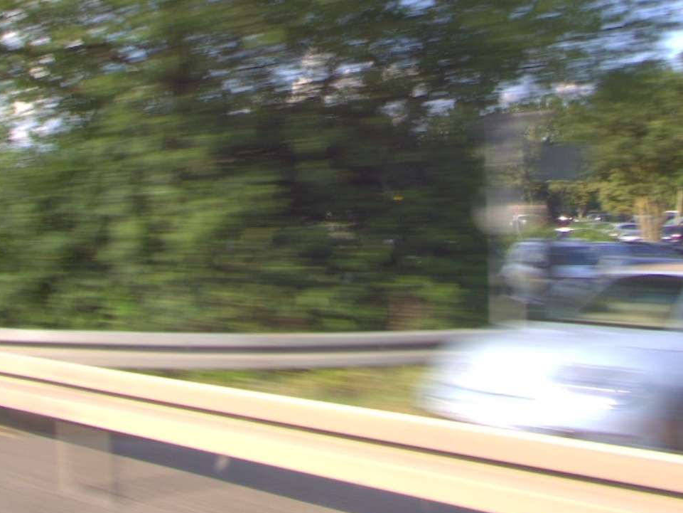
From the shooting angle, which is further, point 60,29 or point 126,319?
point 126,319

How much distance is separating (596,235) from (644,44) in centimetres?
2523

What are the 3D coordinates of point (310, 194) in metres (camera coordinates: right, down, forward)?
(-0.37, -0.72, 8.31)

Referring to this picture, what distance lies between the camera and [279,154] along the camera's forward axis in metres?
8.92

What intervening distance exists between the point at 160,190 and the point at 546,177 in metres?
5.74

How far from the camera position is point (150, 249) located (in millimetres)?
8192

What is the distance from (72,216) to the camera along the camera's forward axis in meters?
8.34

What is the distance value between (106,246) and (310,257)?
256 cm

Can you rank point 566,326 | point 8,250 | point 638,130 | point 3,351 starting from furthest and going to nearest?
point 638,130 > point 8,250 > point 3,351 > point 566,326

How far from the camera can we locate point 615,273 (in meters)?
6.07

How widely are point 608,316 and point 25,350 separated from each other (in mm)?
4941

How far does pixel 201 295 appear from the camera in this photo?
812cm

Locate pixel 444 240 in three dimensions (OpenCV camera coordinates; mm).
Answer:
(1339, -206, 9132)

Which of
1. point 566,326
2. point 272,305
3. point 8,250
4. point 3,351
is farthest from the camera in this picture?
point 8,250

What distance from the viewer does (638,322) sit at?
523 cm

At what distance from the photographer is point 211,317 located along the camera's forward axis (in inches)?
306

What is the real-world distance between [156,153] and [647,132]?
27893 mm

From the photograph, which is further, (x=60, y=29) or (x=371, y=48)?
(x=371, y=48)

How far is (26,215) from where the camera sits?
7.58m

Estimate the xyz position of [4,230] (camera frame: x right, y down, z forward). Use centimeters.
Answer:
(-398, -29, 814)

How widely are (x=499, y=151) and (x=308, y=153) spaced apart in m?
2.23

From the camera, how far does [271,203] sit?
27.0 ft

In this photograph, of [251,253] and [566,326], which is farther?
[251,253]
